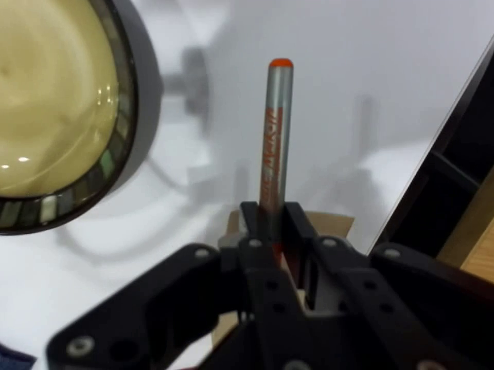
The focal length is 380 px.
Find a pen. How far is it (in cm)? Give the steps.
Location: (277, 144)
Endpoints: (262, 154), (287, 156)
Apparent size = √((287 - 262)² + (156 - 154)²) = 25 px
Real size ≈ 1.1 cm
Depth = focal length · real size / apparent size = 380 · 1.1 / 25 = 16.7 cm
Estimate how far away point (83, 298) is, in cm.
36.2
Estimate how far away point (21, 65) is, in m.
0.250
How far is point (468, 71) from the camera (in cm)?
26.5
